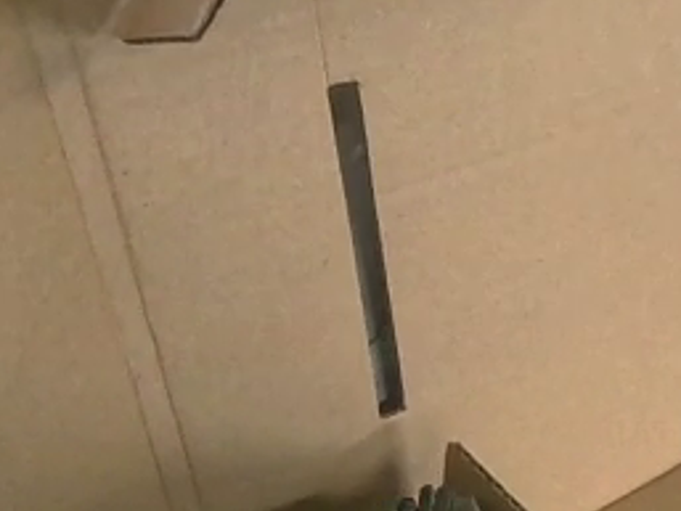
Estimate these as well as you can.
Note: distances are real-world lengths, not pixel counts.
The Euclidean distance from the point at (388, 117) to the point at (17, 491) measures 6.7 centimetres.
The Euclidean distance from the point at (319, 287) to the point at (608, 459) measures 7.3 centimetres.
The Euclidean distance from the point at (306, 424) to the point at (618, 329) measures 6.1 centimetres.
